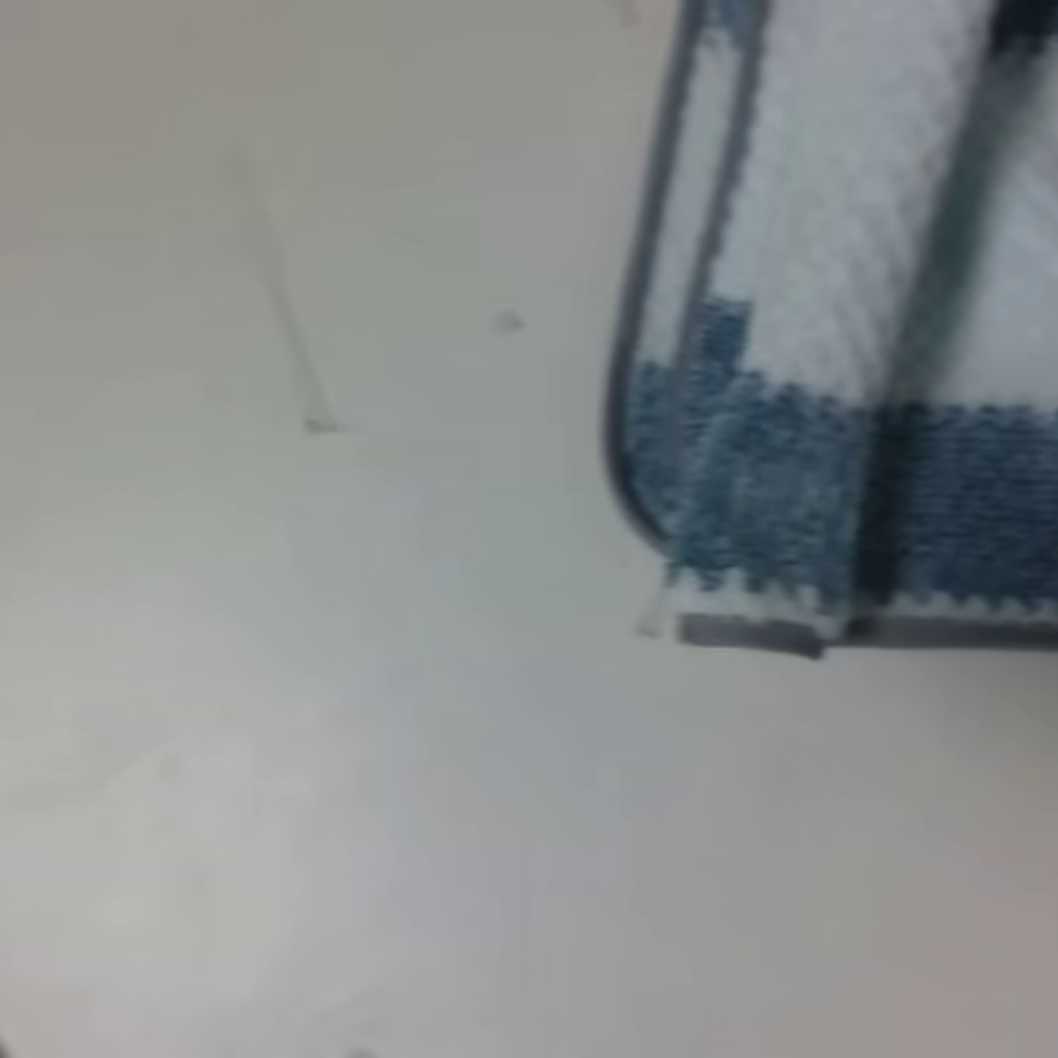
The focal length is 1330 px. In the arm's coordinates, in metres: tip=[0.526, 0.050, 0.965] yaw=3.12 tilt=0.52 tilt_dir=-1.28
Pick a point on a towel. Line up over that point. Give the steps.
Towel: at (884, 192)
Going straight down, the gripper lands at: (627, 730)
Offset right in the picture ≈ 0.057 m
Offset up in the picture ≈ 0.111 m
Picture right, in the arm's axes = (cos(yaw), sin(yaw)) = (cos(3.12), sin(3.12)) = (-1.000, 0.022)
Picture up, in the arm's axes = (-sin(yaw), cos(yaw)) = (-0.022, -1.000)
Move = offset right · picture right + offset up · picture up = 0.057 · (-1.000, 0.022) + 0.111 · (-0.022, -1.000) = (-0.059, -0.110) m
New position = tip + move = (0.526, 0.050) + (-0.059, -0.110) = (0.467, -0.060) m
Distance to move = √((-0.059)² + (-0.110)²) = 0.125 m
Lined up to begin with (within 0.02 m)? 0.125 ≥ 0.02, so no
